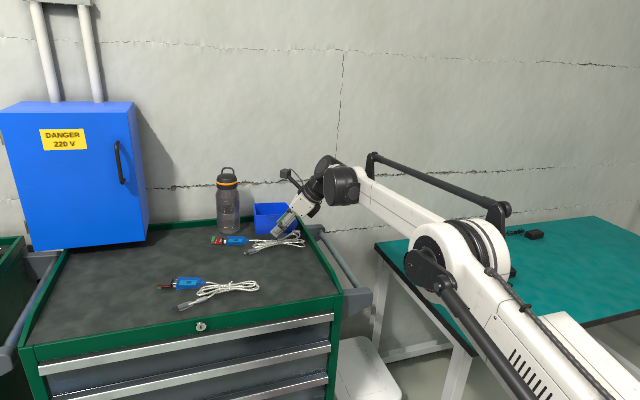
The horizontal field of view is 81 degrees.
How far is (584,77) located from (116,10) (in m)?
1.720

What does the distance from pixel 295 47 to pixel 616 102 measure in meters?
1.486

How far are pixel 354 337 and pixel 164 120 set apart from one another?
3.595ft

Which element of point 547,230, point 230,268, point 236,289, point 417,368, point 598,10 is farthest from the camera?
point 417,368

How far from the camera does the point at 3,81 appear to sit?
3.116 ft

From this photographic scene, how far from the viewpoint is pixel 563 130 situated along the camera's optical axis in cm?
163.1

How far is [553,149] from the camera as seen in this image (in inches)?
65.20

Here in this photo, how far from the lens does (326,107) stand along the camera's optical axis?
1248 millimetres

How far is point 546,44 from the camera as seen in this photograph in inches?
56.36

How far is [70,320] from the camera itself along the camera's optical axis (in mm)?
799

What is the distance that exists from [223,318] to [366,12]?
3.214 feet

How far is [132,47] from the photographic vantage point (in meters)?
1.010

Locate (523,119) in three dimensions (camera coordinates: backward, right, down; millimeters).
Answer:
(-1537, 831, -329)

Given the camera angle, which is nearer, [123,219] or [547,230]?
[123,219]

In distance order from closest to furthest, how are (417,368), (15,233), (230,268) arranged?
(230,268)
(15,233)
(417,368)

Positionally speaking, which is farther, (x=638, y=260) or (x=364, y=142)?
(x=638, y=260)

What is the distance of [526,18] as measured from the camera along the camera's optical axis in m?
1.361

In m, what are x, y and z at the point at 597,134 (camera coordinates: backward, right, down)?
(-1.708, 1.260, -0.297)

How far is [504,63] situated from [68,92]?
56.47 inches

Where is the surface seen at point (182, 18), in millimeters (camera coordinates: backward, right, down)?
(-1021, -373, -493)

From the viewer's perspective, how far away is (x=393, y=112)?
4.379 feet

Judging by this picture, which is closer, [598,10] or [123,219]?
[123,219]

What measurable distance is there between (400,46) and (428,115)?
275 mm
